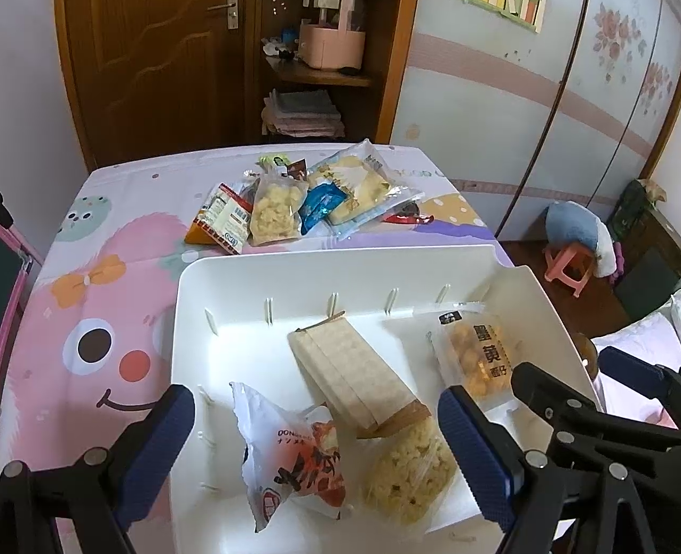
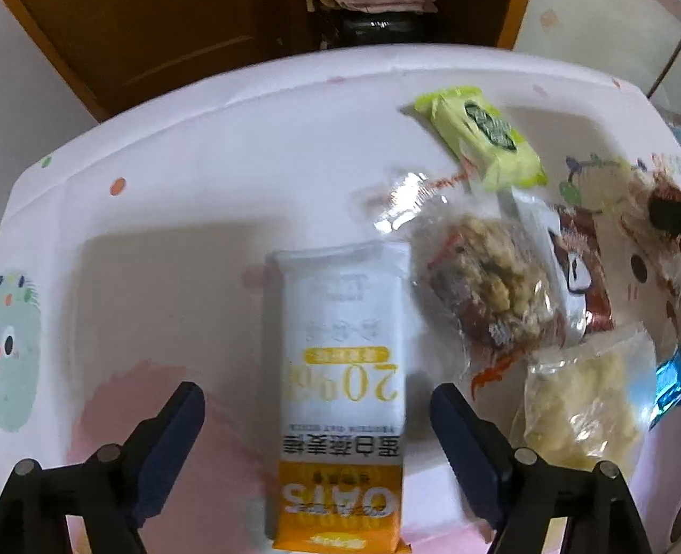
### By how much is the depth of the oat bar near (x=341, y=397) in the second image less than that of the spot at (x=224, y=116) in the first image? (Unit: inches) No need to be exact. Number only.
49

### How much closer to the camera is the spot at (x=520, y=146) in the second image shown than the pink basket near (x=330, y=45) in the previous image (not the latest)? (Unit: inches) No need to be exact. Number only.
28

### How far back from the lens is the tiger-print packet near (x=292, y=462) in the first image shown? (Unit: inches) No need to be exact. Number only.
6

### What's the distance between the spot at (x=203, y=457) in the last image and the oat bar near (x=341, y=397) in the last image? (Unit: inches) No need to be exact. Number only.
3

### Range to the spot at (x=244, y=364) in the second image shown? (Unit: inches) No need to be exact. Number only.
5

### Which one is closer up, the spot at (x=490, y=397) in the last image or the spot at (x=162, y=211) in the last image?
spot at (x=490, y=397) in the last image

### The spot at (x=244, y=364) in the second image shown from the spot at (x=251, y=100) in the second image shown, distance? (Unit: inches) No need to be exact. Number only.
6

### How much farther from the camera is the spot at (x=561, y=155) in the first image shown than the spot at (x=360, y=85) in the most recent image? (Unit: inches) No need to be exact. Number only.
41

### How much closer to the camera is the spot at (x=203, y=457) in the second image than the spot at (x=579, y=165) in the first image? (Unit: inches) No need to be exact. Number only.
46

